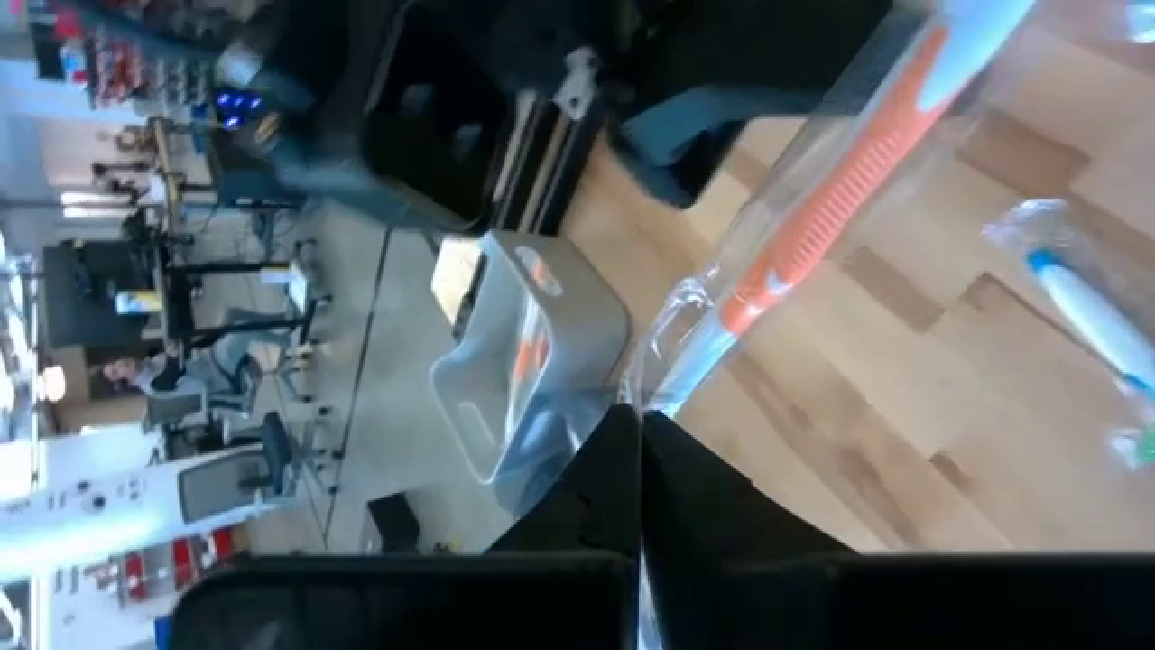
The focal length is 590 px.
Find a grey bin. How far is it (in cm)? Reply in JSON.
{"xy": [544, 282], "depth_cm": 43.3}
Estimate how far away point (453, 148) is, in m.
0.147
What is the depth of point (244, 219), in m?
4.311
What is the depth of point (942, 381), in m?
0.282
